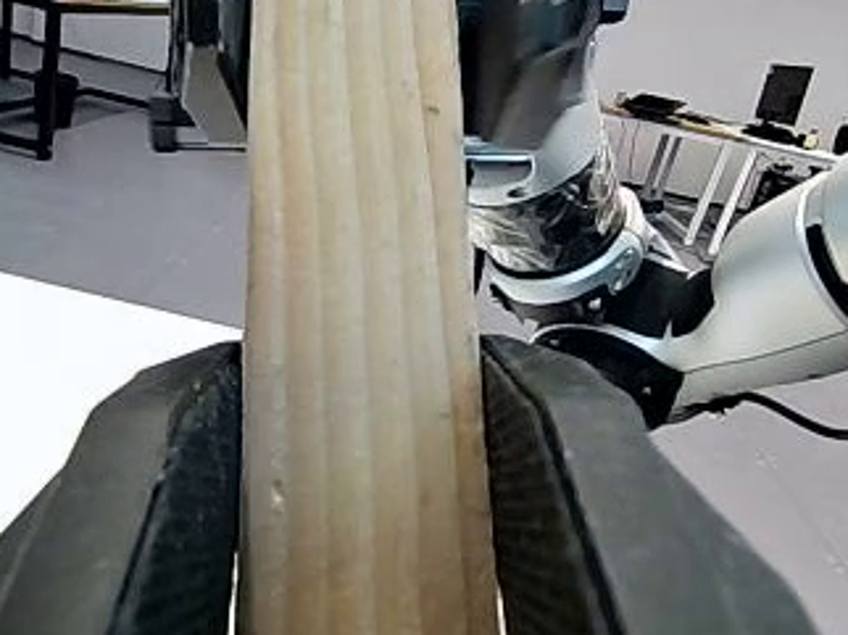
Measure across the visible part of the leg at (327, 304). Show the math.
Real size ~ 2.7 cm
Edge pixels: (246, 310), (472, 296)
Apparent size = sqrt((472 - 246)**2 + (310 - 296)**2) = 226 px
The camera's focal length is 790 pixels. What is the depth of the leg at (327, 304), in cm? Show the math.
Distance from the camera = focal length * real size / apparent size = 790 * 2.7 / 226 = 9.4 cm
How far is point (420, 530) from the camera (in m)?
0.085
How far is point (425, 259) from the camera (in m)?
0.095
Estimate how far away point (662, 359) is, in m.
0.360
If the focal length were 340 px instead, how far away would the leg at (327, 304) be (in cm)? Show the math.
Distance from the camera = focal length * real size / apparent size = 340 * 2.7 / 226 = 4.1 cm
